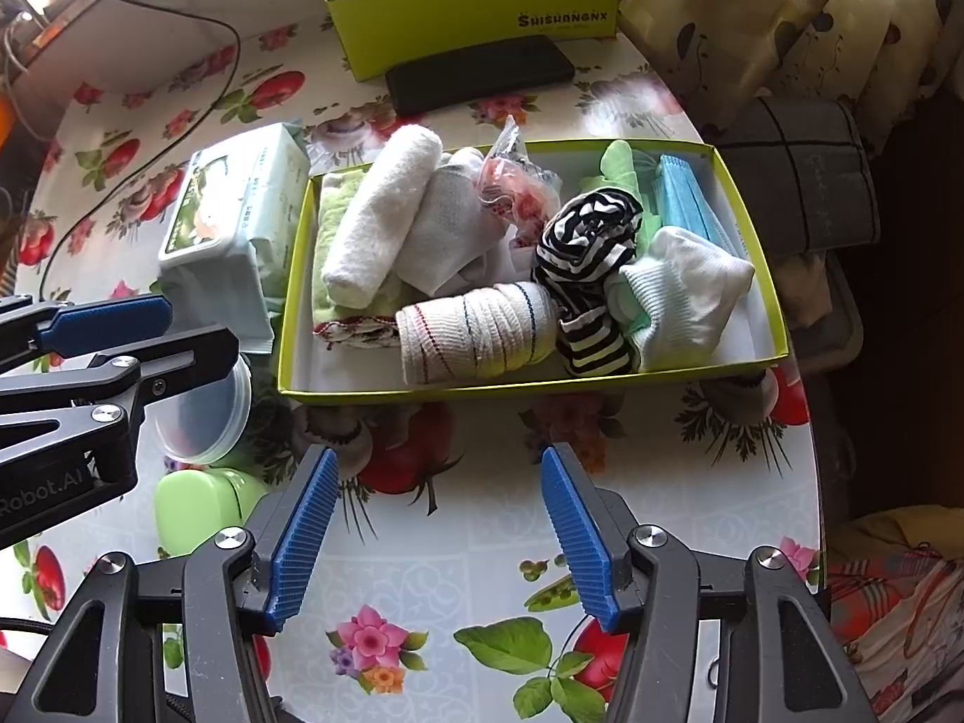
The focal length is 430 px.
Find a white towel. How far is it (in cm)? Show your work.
Pixel: (377, 220)
Endpoints: (351, 201), (409, 229)
Apparent size = sqrt((409 - 351)^2 + (229 - 201)^2) = 64 px
Physical size: about 3.3 cm
Distance = focal length * physical size / apparent size = 430 * 3.3 / 64 = 22.2 cm
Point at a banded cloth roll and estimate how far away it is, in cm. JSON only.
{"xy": [586, 242], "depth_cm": 19.2}
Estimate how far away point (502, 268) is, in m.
0.249
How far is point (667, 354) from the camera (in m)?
0.186
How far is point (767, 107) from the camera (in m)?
0.417
